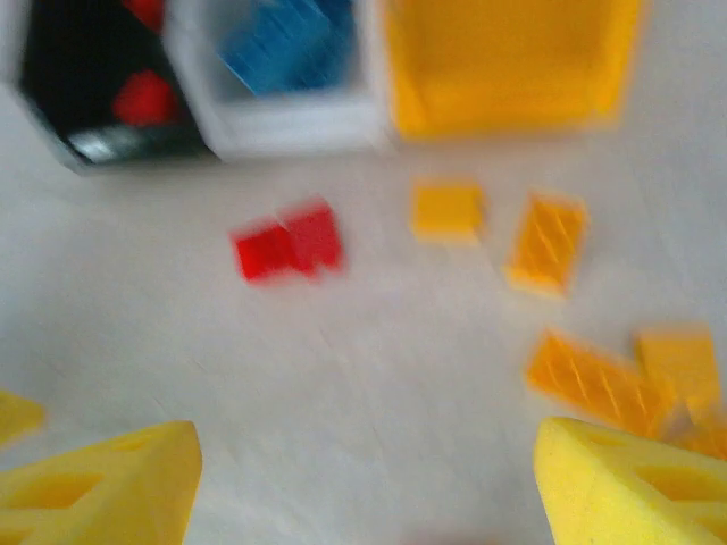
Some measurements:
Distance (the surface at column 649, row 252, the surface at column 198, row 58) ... 28.1 centimeters.
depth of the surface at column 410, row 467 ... 26.2 centimeters.
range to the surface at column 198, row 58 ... 25.8 centimeters.
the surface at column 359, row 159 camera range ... 29.8 centimeters.
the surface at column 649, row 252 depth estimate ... 24.8 centimeters.
